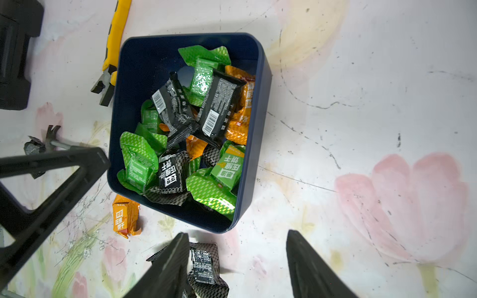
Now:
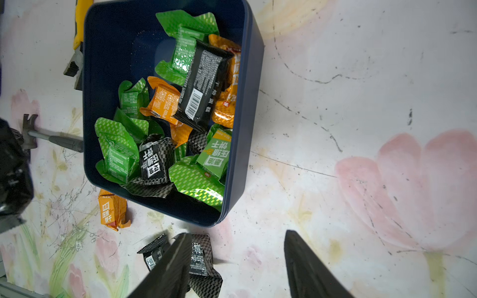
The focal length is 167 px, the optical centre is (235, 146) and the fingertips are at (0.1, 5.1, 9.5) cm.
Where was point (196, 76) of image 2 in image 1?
[213, 99]
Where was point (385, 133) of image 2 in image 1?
[377, 153]
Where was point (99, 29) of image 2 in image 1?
[131, 56]
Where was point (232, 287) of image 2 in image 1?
[237, 297]
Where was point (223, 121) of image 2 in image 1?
[234, 138]
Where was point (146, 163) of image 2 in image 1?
[164, 173]
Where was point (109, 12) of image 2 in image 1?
[141, 43]
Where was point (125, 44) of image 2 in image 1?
[149, 68]
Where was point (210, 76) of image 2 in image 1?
[226, 99]
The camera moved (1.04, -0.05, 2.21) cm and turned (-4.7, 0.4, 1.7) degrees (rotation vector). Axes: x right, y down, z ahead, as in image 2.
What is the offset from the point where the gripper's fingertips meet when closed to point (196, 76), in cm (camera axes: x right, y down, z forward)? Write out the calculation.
In image 1: (213, 99)
Lens distortion: small
With the camera's turn undone = (213, 99) rotated by (4.7, -0.4, -1.7) degrees = (210, 84)
Shift in x = 210 - 196 = 14 px
Pixels from centre = 210 - 235 = -25 px
Depth = (focal length × move right - pixels from centre × move ahead) / shift = (167 × 1.04 - (-25) × 2.21) / 14 = (173.68 - (-55.25)) / 14 = 228.93 / 14 = 16.4 cm
Right of the camera ≈ -3.8 cm
Down from the camera ≈ -6.4 cm
From the fingertips = (right, down, depth) - fingertips = (-3.8, -6.4, 16.4) - (0.1, 5.1, 9.5) = (-3.9, -11.5, 6.9) cm
Between the fingers? no
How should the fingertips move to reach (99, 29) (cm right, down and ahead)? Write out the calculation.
In image 1: (131, 56)
Lens distortion: small
With the camera's turn undone = (131, 56) rotated by (4.7, -0.4, -1.7) degrees = (121, 40)
Shift in x = 121 - 99 = 22 px
Pixels from centre = 121 - 235 = -114 px
Depth = (focal length × move right - pixels from centre × move ahead) / shift = (167 × 1.04 - (-114) × 2.21) / 22 = (173.68 - (-251.94)) / 22 = 425.62 / 22 = 19.3 cm
Right of the camera ≈ -15.7 cm
Down from the camera ≈ -12.6 cm
From the fingertips = (right, down, depth) - fingertips = (-15.7, -12.6, 19.3) - (0.1, 5.1, 9.5) = (-15.8, -17.7, 9.8) cm
Between the fingers? no
